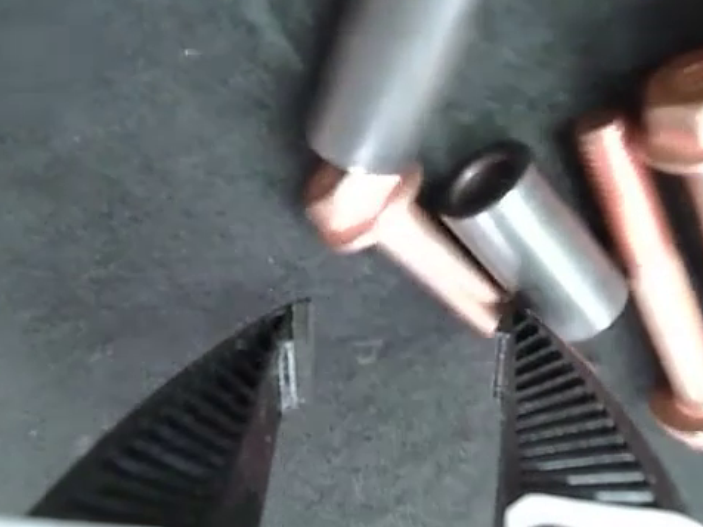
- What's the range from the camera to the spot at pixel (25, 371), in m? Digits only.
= 0.156
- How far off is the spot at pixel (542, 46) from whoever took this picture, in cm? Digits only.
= 10.3
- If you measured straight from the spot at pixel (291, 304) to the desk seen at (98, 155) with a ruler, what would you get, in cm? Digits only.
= 4.3
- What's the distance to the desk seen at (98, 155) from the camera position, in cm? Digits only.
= 11.8
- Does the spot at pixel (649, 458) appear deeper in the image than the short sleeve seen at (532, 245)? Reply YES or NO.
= NO
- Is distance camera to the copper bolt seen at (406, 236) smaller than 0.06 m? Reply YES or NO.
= NO
